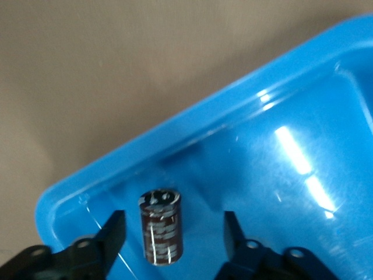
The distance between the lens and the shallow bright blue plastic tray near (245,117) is 148 millimetres.
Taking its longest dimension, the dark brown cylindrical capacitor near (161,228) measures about 47 millimetres.
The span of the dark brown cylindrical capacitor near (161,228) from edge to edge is 24 millimetres.
